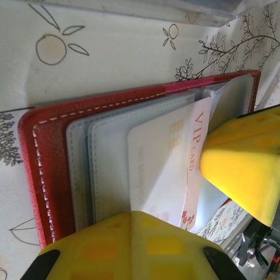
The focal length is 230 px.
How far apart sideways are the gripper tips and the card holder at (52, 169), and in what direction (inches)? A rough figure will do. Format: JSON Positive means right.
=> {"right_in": -1}
